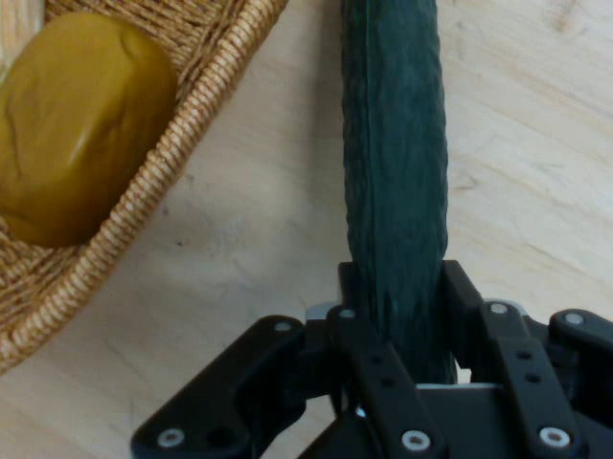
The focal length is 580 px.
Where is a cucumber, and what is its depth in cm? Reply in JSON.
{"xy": [395, 163], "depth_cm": 18.1}
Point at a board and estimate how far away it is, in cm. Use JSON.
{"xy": [249, 221], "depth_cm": 26.1}
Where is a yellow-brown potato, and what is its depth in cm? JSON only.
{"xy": [80, 124], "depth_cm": 20.3}
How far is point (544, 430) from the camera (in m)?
0.094
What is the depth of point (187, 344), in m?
0.252
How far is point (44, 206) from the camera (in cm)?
20.5
